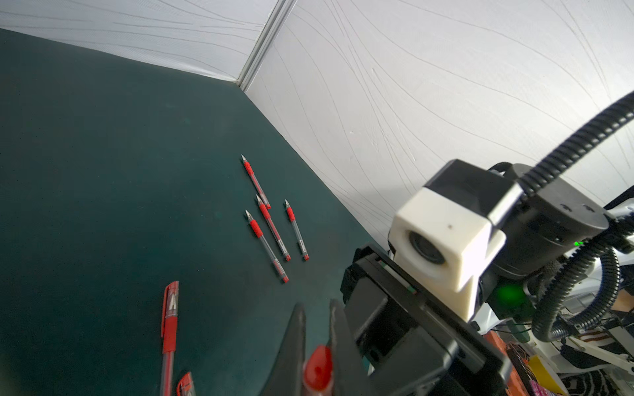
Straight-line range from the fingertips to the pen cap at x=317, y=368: 0.018 m.
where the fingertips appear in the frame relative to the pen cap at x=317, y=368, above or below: Above.
